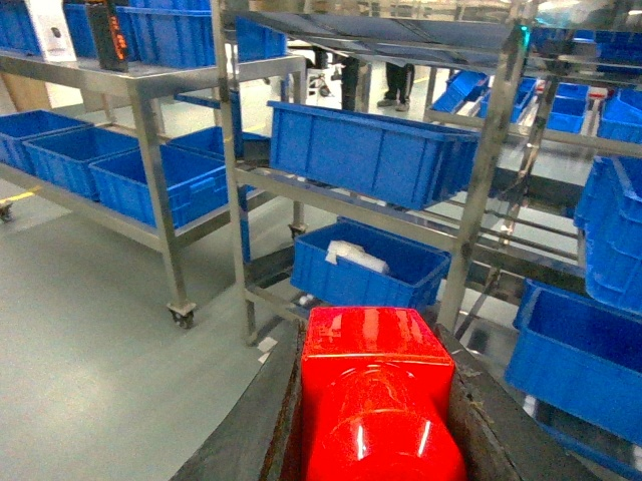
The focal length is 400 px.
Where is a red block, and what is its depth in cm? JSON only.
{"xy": [376, 402], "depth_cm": 6.9}
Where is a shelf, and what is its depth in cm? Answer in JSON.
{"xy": [482, 170], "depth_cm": 73.9}
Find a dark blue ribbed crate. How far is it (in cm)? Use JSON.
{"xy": [366, 150], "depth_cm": 93.1}
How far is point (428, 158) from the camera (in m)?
0.859
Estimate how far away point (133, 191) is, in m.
1.379
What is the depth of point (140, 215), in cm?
142.4
